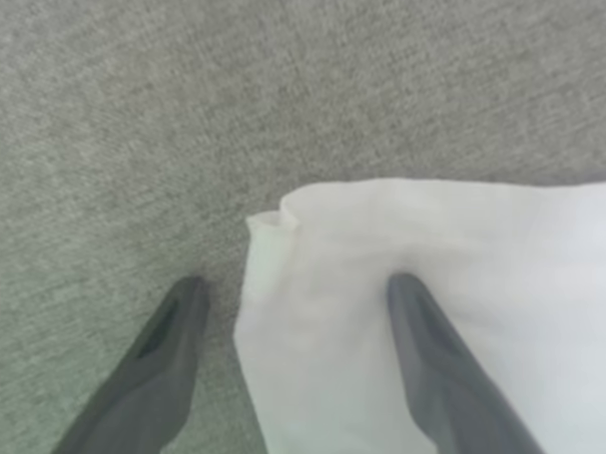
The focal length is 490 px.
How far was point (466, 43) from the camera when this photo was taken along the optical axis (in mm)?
98

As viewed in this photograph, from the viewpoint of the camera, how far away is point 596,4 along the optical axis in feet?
0.318

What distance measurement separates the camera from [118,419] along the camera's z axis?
71mm

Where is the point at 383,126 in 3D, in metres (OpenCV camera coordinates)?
(0.016, -0.020, 0.100)

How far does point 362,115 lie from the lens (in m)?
0.099

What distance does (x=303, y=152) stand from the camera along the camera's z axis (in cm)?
9.9

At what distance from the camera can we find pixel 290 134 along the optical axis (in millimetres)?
99

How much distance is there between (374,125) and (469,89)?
21 millimetres

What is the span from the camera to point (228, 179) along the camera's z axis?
0.324ft

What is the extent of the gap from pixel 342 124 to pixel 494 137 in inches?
1.24

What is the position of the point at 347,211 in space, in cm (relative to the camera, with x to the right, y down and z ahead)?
(0.9, -0.3, 9.9)

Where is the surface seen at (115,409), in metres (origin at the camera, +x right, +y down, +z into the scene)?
(-0.028, 0.027, 0.072)

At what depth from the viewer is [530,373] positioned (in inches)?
3.81

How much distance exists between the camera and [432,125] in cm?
10.0
